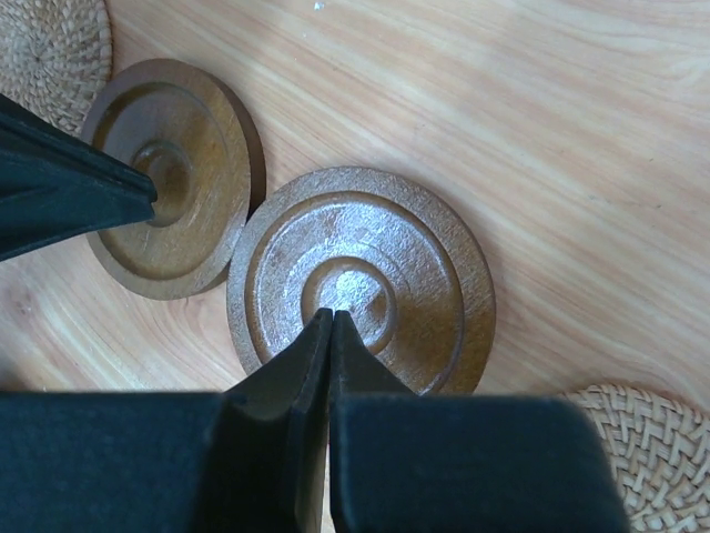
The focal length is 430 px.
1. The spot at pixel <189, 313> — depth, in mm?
From the viewpoint of this photo, the spot at pixel <189, 313> is 212 millimetres away.
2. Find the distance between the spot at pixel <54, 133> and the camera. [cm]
The depth of the spot at pixel <54, 133> is 15.8 centimetres.
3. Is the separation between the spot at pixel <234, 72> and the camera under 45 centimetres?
Yes
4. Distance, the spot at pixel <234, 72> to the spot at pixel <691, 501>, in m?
Measured in 3D, the distance from the spot at pixel <234, 72> to the spot at pixel <691, 501> is 0.228 metres.
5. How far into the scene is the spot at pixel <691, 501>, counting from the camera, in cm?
From where the picture was taken, the spot at pixel <691, 501> is about 13.1 centimetres away.
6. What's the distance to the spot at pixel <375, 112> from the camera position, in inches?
The depth of the spot at pixel <375, 112> is 6.5 inches.
